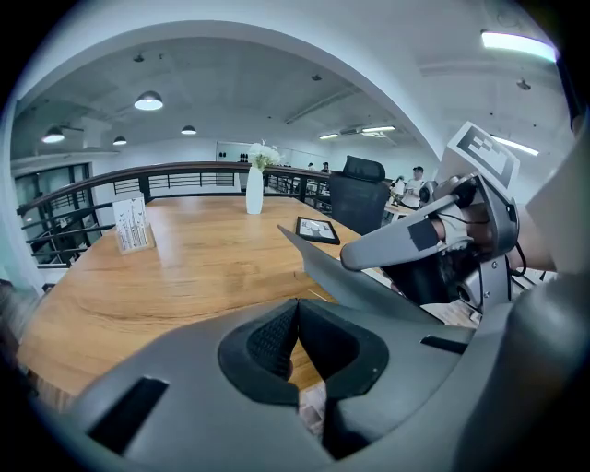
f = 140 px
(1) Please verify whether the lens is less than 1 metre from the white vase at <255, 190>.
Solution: yes
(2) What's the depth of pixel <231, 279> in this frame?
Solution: 25.3 centimetres
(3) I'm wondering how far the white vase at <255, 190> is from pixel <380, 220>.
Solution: 98.2 centimetres
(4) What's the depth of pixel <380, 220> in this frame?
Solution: 103.4 centimetres
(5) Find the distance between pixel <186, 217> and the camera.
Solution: 48.6 centimetres
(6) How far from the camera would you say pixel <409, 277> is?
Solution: 9.2 centimetres
